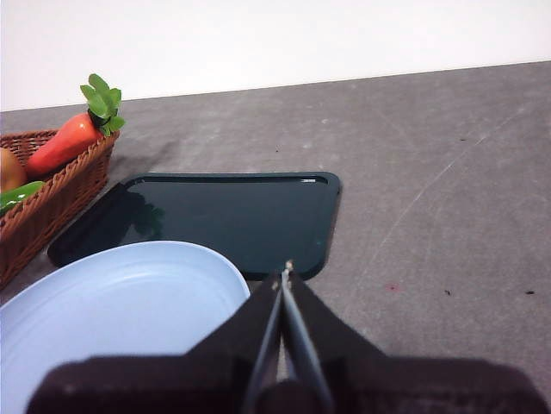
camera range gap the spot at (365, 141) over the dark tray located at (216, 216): 102 millimetres
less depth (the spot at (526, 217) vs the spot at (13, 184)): The spot at (526, 217)
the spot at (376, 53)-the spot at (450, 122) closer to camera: The spot at (450, 122)
